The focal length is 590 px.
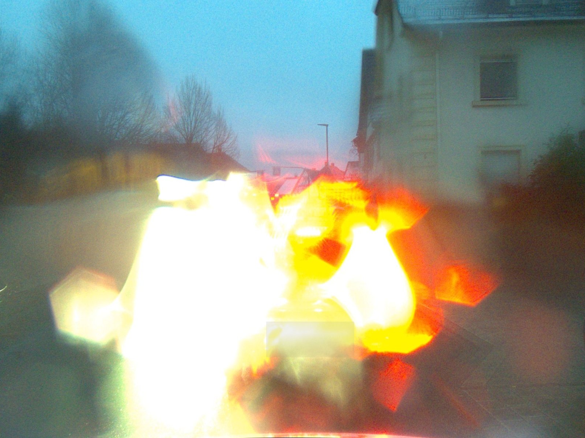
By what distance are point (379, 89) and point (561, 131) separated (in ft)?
29.5

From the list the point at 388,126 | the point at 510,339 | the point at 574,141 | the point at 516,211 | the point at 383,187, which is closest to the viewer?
the point at 510,339

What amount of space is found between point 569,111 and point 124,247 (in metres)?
17.0

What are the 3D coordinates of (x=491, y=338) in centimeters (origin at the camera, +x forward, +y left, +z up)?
(725, -244, -140)

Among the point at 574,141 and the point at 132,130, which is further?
the point at 132,130

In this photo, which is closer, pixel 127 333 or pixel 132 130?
pixel 127 333

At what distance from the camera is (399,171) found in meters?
20.2

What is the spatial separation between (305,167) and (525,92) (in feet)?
154

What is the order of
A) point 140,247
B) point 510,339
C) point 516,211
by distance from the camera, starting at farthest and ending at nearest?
point 140,247 > point 516,211 > point 510,339

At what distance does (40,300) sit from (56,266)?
6.89 meters

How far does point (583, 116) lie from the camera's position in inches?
666

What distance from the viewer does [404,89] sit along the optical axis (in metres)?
18.7

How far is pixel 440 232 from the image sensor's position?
49.6ft

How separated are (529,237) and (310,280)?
38.2ft

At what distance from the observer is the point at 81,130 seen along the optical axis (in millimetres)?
28194

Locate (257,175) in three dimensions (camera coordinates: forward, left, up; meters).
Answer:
(70.92, 4.13, 5.04)

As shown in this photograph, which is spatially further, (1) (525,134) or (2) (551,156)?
(1) (525,134)

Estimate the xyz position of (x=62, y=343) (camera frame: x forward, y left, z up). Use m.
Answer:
(7.25, 2.83, -1.46)

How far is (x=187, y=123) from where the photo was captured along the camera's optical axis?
155ft

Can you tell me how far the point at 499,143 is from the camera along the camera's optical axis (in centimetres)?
1704

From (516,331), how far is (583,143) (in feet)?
37.7

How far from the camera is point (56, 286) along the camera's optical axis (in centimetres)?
1236

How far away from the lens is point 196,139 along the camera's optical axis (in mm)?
45210
